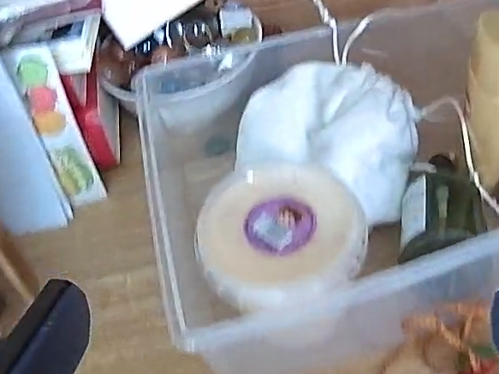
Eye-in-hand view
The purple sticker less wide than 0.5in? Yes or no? no
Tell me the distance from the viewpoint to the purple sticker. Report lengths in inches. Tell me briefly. The camera is 8.0in from the purple sticker.
